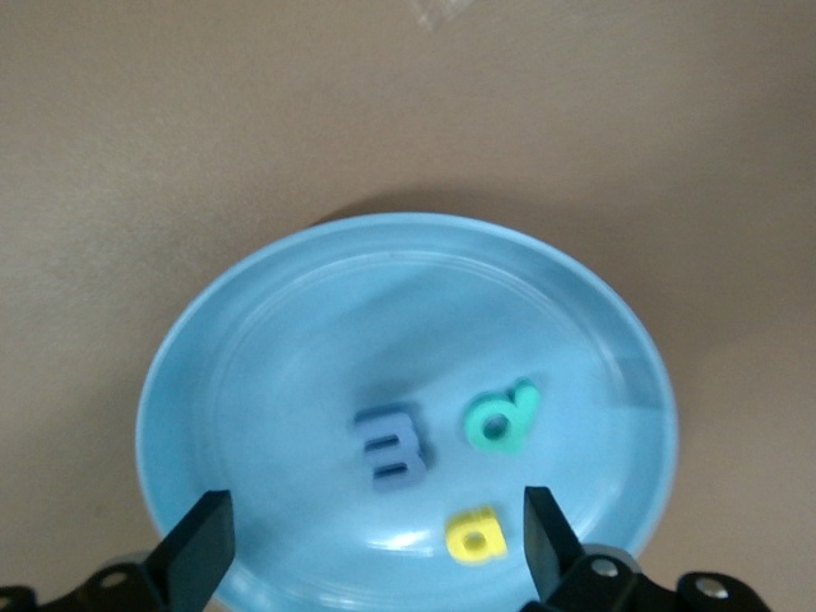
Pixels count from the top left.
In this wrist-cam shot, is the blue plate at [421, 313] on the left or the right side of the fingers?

Right

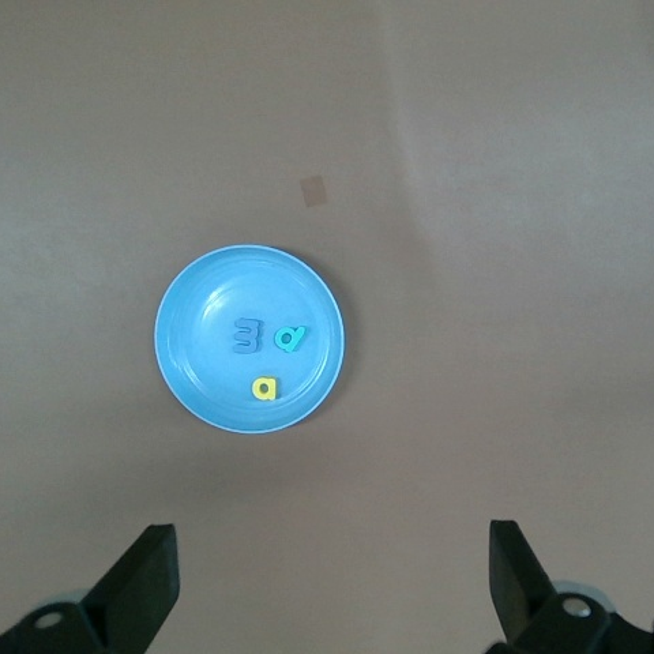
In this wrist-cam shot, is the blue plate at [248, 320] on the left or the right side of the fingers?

Left

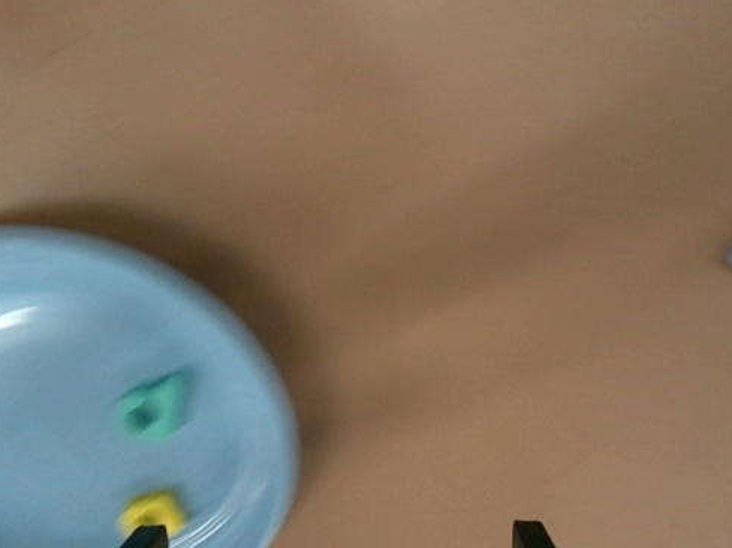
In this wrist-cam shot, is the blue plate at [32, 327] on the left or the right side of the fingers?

Left

